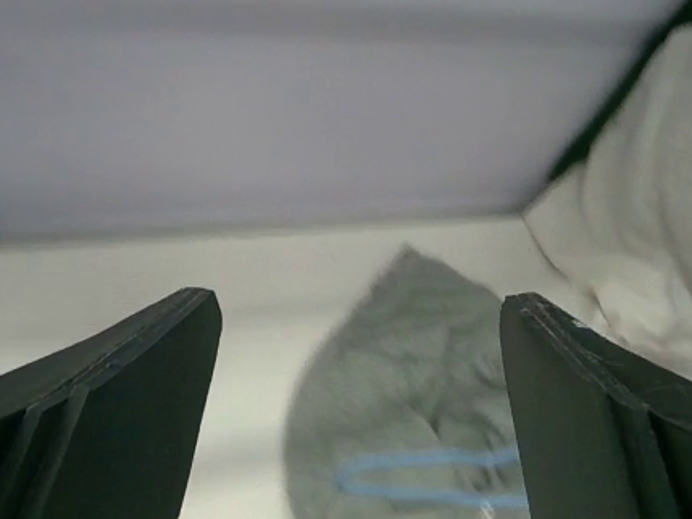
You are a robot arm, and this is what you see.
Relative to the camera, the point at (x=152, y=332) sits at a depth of 11.2 cm.
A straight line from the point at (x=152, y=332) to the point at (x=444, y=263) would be 62.8 cm long.
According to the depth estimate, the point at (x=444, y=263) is 72.2 cm from the camera.
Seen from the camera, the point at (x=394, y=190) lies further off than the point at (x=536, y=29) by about 14.9 cm.
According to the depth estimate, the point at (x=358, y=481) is 55.2 cm from the camera.
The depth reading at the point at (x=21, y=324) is 61.0 cm.
